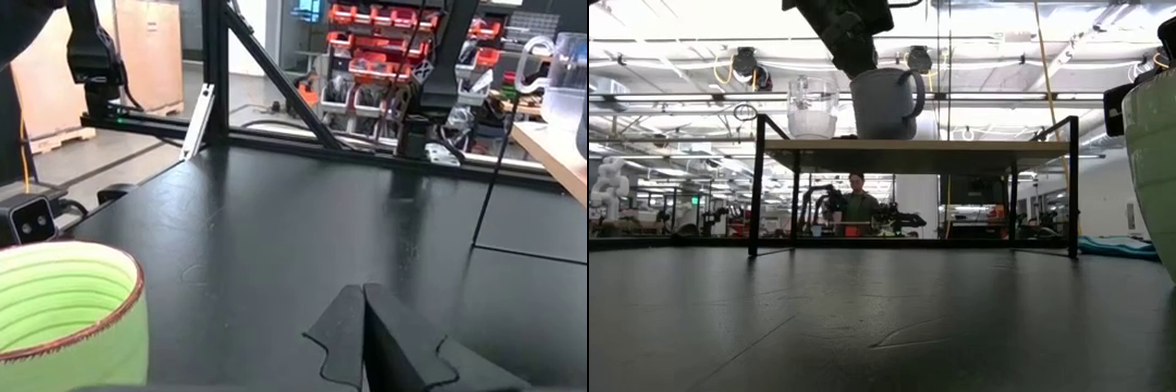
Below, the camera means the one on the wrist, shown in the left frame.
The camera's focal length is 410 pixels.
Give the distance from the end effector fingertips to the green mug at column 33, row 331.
I estimate 19.2 cm.
